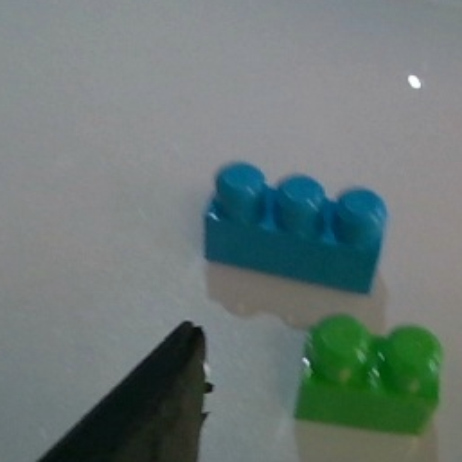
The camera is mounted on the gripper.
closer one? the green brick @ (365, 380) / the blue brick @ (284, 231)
The green brick is nearer.
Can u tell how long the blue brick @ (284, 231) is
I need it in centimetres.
9.3 centimetres, roughly.
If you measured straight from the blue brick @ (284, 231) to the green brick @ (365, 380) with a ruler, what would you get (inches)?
Best guess: 3.6 inches.
